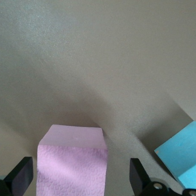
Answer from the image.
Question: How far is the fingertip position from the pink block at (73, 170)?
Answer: 1.2 in

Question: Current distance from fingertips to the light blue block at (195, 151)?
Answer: 4.4 in

